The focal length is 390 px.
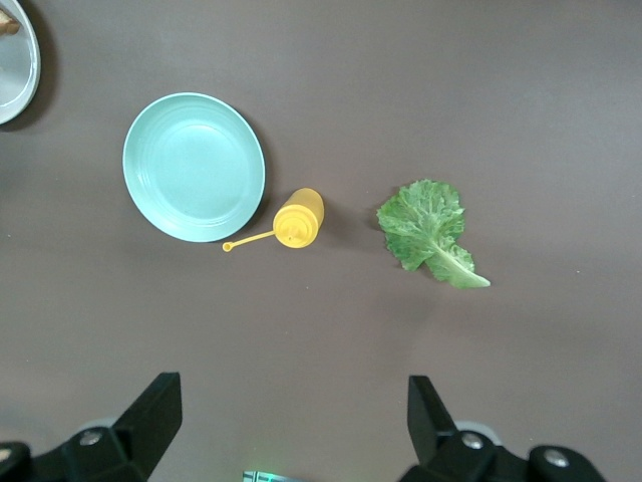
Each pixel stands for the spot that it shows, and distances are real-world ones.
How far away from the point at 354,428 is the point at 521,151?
488 mm

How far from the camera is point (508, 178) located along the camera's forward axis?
512mm

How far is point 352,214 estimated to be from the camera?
21.41 inches

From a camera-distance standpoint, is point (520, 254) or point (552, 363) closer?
point (520, 254)

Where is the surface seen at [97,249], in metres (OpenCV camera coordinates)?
(-0.347, 0.010, 0.593)

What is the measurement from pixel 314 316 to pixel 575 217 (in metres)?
0.39

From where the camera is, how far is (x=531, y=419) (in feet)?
1.97

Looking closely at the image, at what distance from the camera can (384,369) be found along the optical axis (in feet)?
1.97

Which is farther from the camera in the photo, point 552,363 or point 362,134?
point 552,363

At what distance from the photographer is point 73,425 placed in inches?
26.91

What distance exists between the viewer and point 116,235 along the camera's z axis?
58.4 centimetres

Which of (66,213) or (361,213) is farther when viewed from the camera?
(66,213)

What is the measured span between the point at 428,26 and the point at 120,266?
55.0 centimetres

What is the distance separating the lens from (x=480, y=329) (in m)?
0.57

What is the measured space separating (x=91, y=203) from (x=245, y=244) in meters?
0.24

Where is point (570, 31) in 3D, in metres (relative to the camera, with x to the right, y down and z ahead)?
(0.297, -0.254, 0.462)

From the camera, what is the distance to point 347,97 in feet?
1.66
